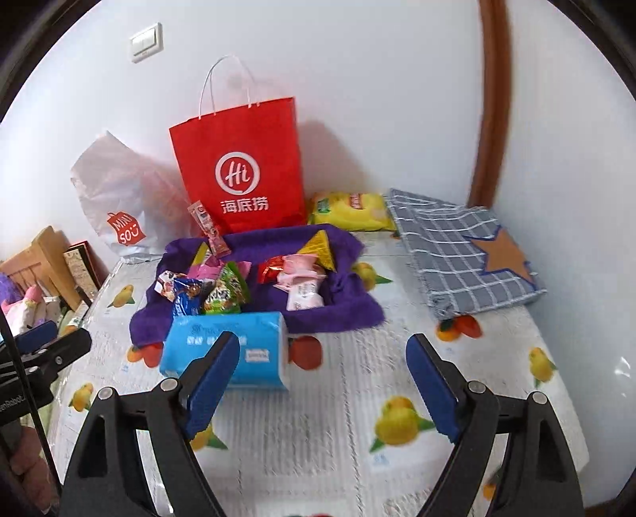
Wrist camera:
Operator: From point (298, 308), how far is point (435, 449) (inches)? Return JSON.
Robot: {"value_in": 9.9}
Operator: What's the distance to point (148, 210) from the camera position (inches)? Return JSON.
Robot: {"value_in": 14.8}
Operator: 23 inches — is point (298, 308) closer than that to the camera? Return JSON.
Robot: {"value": true}
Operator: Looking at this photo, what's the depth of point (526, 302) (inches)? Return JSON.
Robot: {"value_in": 12.7}
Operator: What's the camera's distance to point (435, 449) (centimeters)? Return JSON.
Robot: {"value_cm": 19.3}
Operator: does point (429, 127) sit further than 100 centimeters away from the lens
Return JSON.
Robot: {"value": false}
